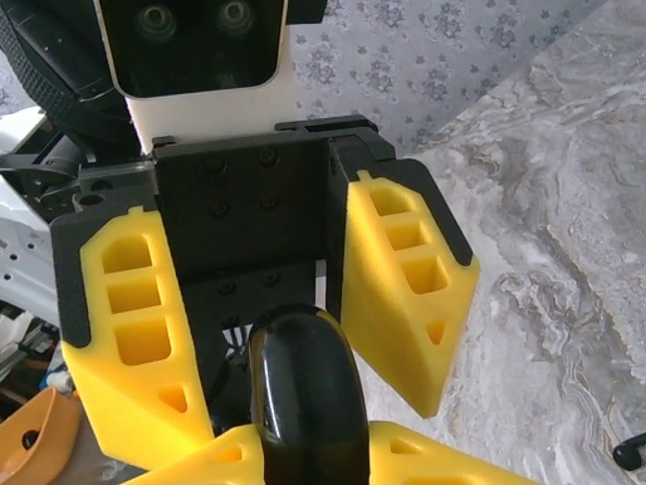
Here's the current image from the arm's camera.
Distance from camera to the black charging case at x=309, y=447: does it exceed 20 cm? No
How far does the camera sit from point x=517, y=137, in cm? Approx. 59.3 cm
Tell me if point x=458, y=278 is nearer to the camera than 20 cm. Yes
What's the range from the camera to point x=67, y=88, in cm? Approx. 18.3 cm
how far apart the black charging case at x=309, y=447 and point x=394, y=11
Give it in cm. Approx. 69.1 cm
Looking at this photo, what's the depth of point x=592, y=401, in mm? Approx. 351 mm
